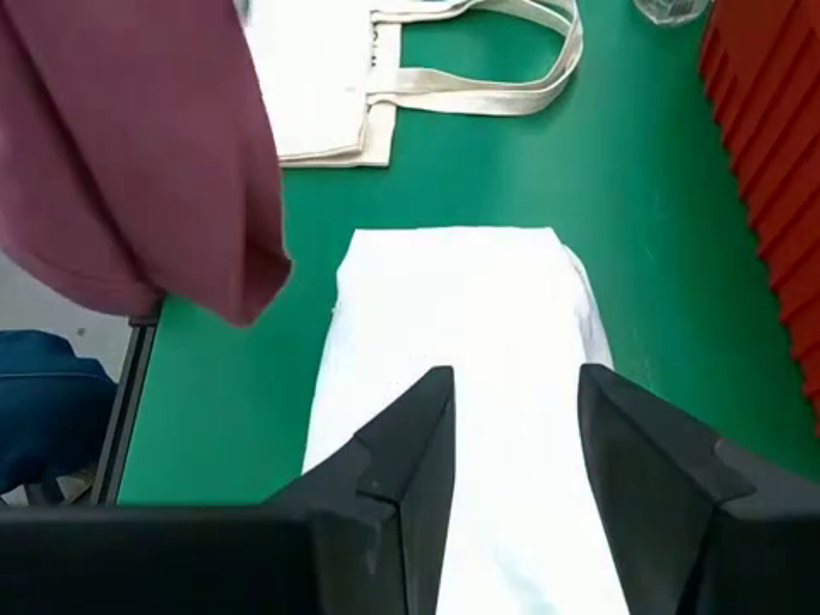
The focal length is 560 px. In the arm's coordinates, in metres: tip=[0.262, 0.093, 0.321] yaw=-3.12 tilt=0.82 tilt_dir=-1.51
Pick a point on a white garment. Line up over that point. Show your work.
White garment: pixel (462, 298)
Going straight down, the gripper lands at: (500, 528)
Gap right in the image ≈ -0.025 m
Gap up in the image ≈ 0.160 m
Image right, in the arm's axes = (cos(yaw), sin(yaw)) = (cos(-3.12), sin(-3.12)) = (-1.000, -0.022)
Image up, in the arm's axes = (-sin(yaw), cos(yaw)) = (0.022, -1.000)
Move = gap right × image right + gap up × image up = -0.025 × (-1.000, -0.022) + 0.160 × (0.022, -1.000) = (0.029, -0.159) m
New position = tip + move = (0.262, 0.093) + (0.029, -0.159) = (0.291, -0.066) m
Length of the move = √(0.029² + (-0.159)²) = 0.162 m
Already lined up (within 0.02 m)? 0.162 ≥ 0.02, so no
